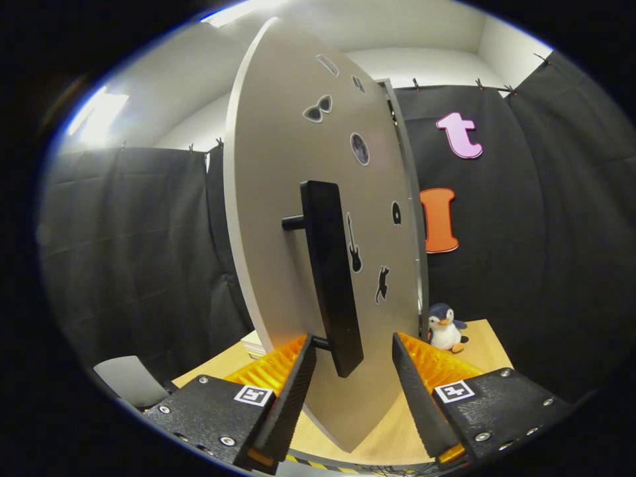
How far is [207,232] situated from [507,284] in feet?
5.575

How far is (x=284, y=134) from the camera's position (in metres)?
0.149

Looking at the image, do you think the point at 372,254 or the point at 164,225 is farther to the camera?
the point at 164,225

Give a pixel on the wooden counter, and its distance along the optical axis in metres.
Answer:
(483, 345), 0.510 metres

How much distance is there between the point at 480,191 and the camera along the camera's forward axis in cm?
73.1

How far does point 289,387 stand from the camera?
0.078 meters

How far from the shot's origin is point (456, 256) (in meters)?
0.809

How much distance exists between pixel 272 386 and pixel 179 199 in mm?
1426

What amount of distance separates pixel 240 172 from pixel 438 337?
2.590 feet

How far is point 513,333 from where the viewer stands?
65.7 cm

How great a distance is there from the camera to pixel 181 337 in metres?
0.943

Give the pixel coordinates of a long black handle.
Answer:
(331, 279)

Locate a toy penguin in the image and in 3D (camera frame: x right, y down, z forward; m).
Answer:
(446,328), at (0.431, 0.359, 0.590)

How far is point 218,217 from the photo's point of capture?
1269mm

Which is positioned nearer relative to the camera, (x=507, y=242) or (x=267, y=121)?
(x=267, y=121)

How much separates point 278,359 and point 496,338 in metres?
0.854

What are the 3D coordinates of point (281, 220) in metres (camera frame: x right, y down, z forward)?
(-0.025, -0.014, 0.143)

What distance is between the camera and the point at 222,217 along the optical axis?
4.116 ft

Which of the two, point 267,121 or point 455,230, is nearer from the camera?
point 267,121

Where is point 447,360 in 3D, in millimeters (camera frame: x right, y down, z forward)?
(67, 76, 83)
